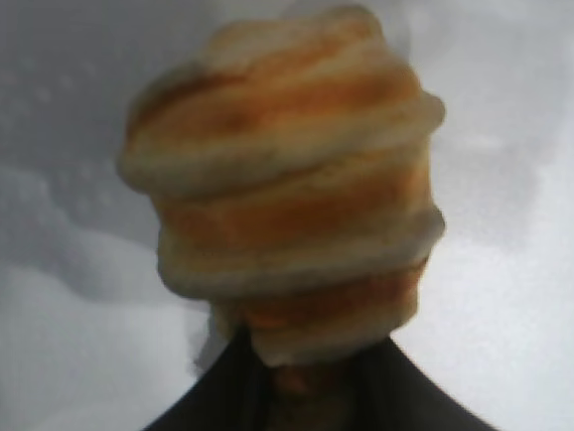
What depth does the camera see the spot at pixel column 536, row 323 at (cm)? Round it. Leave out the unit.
16
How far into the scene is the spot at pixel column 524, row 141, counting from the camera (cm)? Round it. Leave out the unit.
13
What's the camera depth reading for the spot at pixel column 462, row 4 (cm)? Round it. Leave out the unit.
12
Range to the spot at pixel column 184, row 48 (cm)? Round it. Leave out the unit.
13
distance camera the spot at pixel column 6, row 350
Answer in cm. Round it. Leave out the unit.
17
